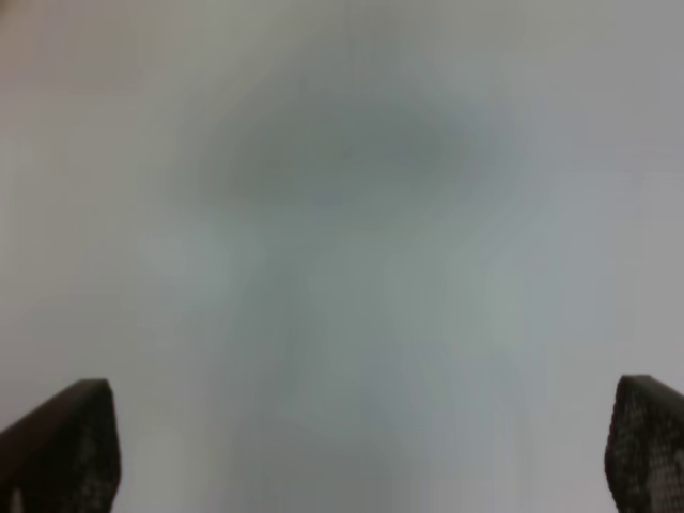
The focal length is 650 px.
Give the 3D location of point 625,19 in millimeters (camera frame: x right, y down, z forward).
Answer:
(181, -153, 423)

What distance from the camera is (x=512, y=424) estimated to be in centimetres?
33.4

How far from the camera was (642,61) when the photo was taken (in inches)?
16.29

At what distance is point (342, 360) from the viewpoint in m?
0.34

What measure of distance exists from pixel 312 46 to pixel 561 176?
0.560 ft

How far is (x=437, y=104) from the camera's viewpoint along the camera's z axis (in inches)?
15.66

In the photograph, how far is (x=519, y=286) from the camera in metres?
0.36

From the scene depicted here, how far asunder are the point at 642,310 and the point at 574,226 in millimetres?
59

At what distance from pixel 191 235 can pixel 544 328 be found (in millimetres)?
201

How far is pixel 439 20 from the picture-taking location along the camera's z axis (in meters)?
0.42

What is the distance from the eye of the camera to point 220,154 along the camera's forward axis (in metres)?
0.38

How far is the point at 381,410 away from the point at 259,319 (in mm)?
81

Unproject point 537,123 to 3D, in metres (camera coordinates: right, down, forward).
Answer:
(0.117, -0.081, 0.396)

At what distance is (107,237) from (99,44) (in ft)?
0.42

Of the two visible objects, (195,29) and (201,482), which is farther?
(195,29)

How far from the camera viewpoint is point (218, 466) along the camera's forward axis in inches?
12.66

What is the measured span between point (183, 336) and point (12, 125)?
0.17 meters

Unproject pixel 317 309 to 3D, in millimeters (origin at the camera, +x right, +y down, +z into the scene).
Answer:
(-14, 28, 354)

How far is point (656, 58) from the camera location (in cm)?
41.5

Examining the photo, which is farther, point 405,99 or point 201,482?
point 405,99
